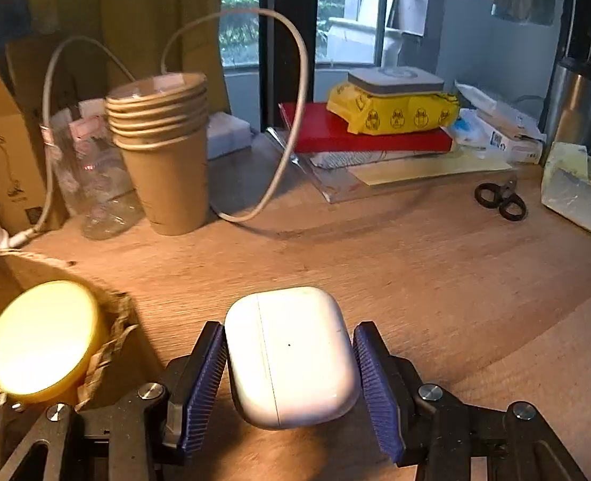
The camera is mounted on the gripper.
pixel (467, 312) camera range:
0.192 m
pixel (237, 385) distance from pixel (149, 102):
0.166 m
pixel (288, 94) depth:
0.462 m
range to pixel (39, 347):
0.090 m
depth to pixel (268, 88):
0.465 m
